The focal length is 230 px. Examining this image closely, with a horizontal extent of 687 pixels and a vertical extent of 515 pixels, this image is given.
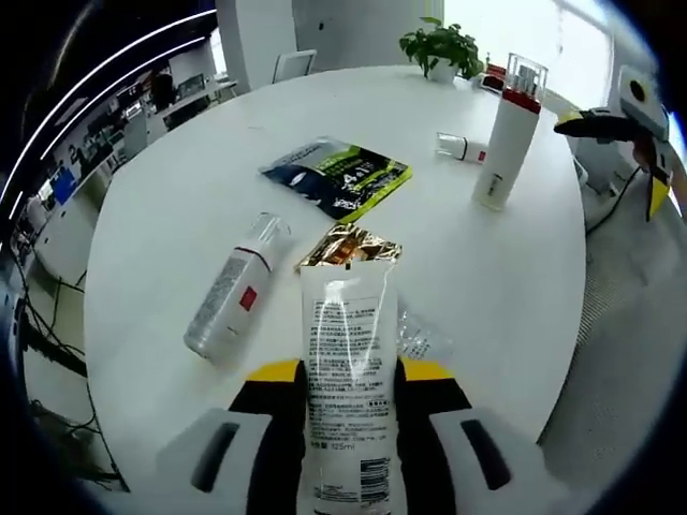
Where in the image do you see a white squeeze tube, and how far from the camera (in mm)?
[346, 354], 103 mm

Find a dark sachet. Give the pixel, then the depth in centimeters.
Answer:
(336, 177), 24.1 centimeters

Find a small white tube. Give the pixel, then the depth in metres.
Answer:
[462,147], 0.254 metres

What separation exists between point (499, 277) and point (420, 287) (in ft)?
0.246

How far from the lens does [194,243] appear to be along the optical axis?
201mm

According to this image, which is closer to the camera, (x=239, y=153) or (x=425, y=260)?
(x=425, y=260)

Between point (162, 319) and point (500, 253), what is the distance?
317mm

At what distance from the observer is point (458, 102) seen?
0.498 m

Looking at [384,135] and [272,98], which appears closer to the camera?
[384,135]

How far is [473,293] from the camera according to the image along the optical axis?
0.507 ft

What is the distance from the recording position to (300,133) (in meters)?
0.336

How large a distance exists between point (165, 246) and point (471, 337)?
316 millimetres

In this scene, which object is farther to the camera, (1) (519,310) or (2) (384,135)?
(2) (384,135)

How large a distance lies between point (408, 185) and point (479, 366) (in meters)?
0.191

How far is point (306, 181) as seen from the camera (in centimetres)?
24.0

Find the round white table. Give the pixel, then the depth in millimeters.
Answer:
(161, 193), 277 millimeters

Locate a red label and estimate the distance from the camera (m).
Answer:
(248, 297), 0.146 m

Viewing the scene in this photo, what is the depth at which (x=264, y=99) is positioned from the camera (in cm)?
56.9

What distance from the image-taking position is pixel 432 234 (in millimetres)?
191

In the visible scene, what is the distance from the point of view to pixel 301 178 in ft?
0.801

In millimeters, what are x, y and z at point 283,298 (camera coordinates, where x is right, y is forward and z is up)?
(-48, 160, -31)

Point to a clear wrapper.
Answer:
[424,338]

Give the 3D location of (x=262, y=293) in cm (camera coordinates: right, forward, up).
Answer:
(-6.4, 15.9, -2.8)
